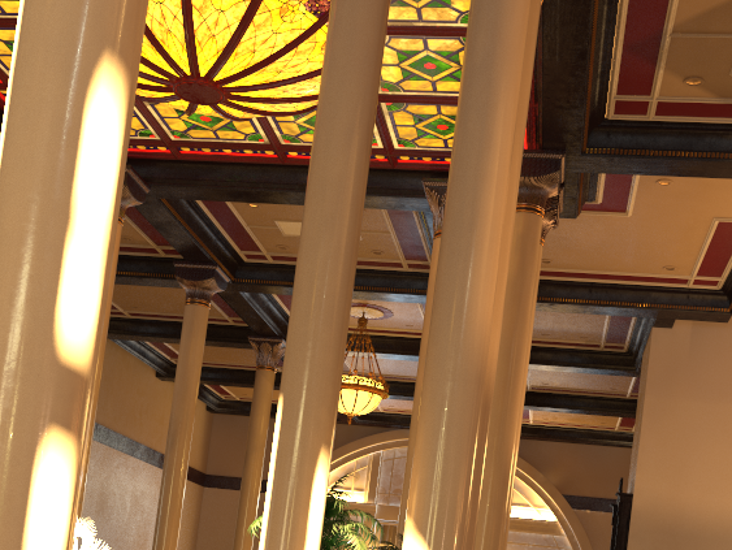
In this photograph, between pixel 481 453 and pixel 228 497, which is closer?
pixel 481 453

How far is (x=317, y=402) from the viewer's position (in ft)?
21.2

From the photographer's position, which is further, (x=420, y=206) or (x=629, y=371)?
(x=629, y=371)

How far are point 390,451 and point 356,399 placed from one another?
10311mm

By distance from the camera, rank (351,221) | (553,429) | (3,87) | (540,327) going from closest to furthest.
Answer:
(351,221) → (3,87) → (540,327) → (553,429)

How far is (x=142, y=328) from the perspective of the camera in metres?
21.5

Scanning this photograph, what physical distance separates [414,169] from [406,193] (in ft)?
0.96

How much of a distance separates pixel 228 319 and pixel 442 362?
573 inches

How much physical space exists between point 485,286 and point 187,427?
10239 mm

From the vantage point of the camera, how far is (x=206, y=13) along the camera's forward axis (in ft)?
31.7

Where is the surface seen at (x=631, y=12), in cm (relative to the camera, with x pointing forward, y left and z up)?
(977, -207, 201)

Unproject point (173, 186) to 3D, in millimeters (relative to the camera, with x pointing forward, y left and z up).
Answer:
(13749, 2262, 985)

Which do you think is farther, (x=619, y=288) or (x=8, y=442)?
(x=619, y=288)

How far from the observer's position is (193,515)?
92.4 ft

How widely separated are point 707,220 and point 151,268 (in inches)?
323

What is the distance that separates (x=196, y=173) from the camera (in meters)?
13.7

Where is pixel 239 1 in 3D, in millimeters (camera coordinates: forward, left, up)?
(9603, 1026, 2063)

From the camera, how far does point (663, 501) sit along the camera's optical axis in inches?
640

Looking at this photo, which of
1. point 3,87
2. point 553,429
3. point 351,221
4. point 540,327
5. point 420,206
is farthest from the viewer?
point 553,429

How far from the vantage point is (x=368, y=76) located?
7030 mm

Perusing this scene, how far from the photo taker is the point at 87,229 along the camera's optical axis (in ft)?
10.6

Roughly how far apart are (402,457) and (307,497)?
2224 cm

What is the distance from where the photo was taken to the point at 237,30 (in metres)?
9.79
